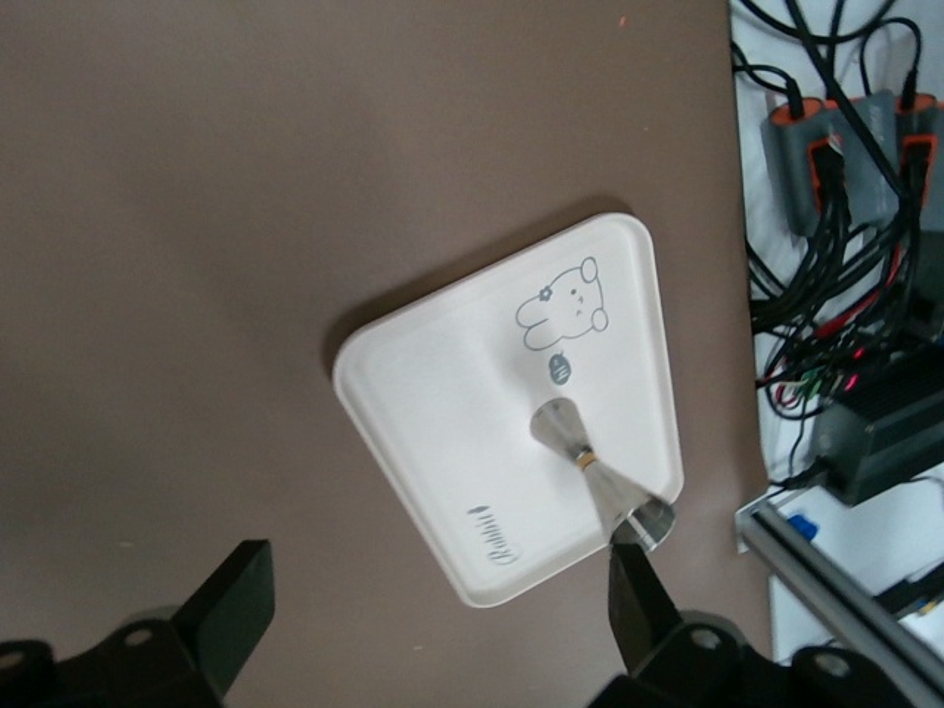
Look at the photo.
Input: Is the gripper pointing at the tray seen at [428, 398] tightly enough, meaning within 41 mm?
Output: Yes.
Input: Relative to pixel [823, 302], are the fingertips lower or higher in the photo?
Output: Lower.
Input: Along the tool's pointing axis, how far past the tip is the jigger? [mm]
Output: Approx. 208 mm.
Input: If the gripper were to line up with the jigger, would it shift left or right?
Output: Right.
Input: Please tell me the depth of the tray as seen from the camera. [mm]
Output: Approx. 377 mm.
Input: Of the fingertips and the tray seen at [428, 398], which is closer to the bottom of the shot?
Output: The fingertips.
